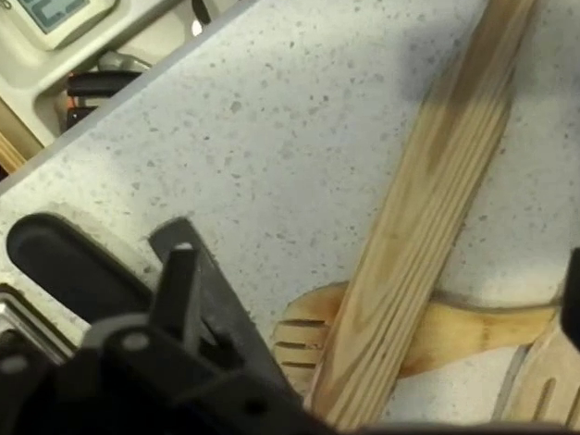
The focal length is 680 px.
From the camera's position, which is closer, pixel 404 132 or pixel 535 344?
pixel 404 132

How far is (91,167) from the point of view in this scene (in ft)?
0.967

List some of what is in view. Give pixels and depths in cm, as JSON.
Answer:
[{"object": "black handle", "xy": [69, 261], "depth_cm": 29.0}, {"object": "wooden spurtle", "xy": [439, 168], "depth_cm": 32.1}, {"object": "speckled counter", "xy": [264, 152], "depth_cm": 31.0}, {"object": "wooden spatula", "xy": [472, 330], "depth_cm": 36.6}]

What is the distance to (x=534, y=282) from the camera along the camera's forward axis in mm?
369

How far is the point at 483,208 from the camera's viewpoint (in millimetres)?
346

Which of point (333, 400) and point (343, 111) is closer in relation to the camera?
point (343, 111)

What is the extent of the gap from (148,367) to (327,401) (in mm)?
254

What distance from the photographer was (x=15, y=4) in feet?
1.268

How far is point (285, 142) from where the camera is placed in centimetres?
31.0

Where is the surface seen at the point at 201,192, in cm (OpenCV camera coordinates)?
(-4.1, -1.1, 31.0)

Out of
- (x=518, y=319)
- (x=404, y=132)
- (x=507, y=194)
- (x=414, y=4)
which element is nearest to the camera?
(x=414, y=4)

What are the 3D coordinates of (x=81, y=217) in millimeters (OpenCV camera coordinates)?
(-94, 0, 302)

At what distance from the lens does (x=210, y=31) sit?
0.965 ft

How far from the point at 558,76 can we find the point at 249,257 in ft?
0.556

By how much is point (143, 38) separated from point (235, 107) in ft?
0.491

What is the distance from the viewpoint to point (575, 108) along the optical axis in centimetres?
33.6

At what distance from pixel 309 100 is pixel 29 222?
13.4 cm

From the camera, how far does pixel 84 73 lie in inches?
15.53
